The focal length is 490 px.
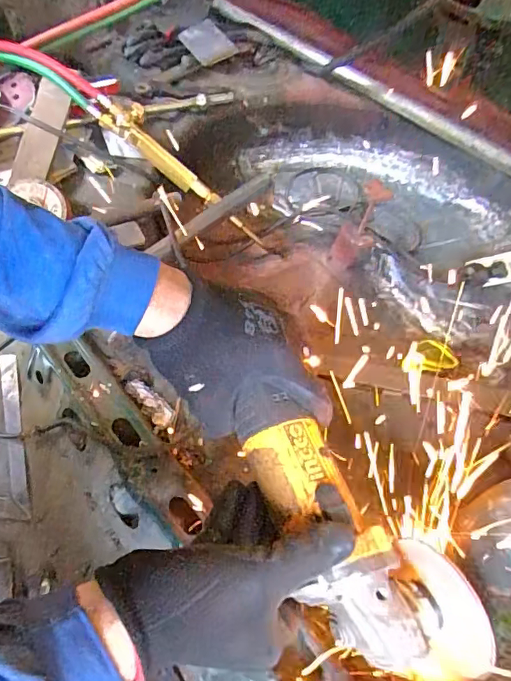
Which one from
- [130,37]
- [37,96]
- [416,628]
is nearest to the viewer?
[416,628]

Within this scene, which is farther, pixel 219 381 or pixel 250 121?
pixel 250 121

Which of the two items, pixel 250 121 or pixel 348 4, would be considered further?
pixel 348 4

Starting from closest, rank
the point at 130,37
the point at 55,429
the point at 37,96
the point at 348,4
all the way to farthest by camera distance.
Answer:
1. the point at 55,429
2. the point at 37,96
3. the point at 130,37
4. the point at 348,4

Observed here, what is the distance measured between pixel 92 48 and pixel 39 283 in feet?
2.697

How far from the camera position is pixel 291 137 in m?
0.990

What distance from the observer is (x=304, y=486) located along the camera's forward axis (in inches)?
14.07

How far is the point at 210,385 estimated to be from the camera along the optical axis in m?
0.359

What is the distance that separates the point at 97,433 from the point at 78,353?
0.338 feet

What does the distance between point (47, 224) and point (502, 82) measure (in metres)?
0.762

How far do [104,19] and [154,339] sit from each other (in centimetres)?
68.3

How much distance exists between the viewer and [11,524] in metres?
0.574

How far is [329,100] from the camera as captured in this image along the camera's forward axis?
3.148 ft

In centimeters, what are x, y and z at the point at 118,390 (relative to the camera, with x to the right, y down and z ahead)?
(-15.4, 5.4, 50.7)

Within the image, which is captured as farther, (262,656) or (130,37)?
(130,37)

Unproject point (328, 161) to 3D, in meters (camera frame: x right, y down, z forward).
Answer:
(0.115, -0.348, 1.020)

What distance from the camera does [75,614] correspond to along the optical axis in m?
0.261

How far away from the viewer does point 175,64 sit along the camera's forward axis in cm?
90.1

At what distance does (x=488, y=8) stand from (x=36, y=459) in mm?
839

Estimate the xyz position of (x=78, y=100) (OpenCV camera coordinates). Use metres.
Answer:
(-0.280, -0.367, 0.711)

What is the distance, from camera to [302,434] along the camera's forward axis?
0.380m

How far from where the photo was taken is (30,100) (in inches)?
28.22

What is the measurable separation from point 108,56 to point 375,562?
0.978 meters
